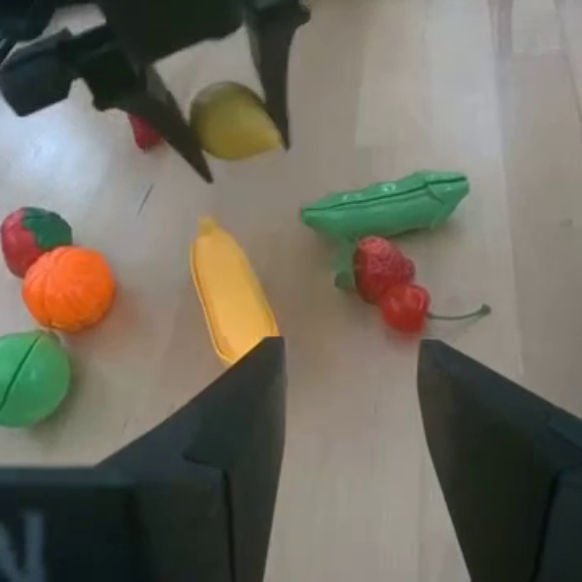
<question>To slide the green fruit at <18, 366> away from the centre of the photo, which side of it should I push, right or left?</question>
<answer>Right.</answer>
<question>If I put my fingers on the left side of the green fruit at <18, 366>, from the camera's view, are they between the green fruit at <18, 366> and the green pea pod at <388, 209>?</question>
<answer>No.</answer>
<question>Reading the image line by line, starting at the top like a page of text, which of the green fruit at <18, 366> or the green pea pod comes earlier?</question>
<answer>The green pea pod.</answer>
<question>Sliding the camera sideways to centre the green pea pod, which way should it move, left or right?</question>
<answer>Right.</answer>
